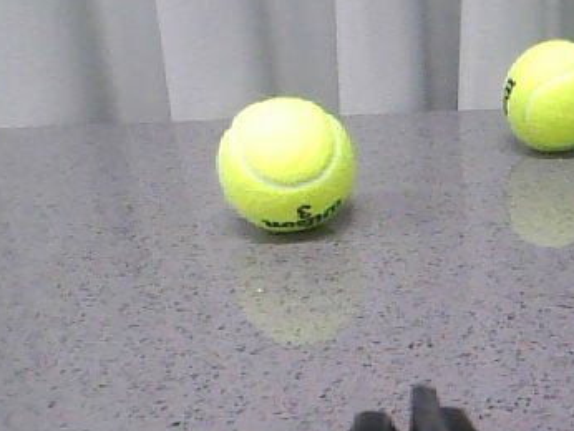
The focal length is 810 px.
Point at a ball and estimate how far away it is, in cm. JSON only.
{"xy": [284, 153], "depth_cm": 40.4}
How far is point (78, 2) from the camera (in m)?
0.654
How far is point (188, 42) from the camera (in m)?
0.649
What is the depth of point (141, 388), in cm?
30.2
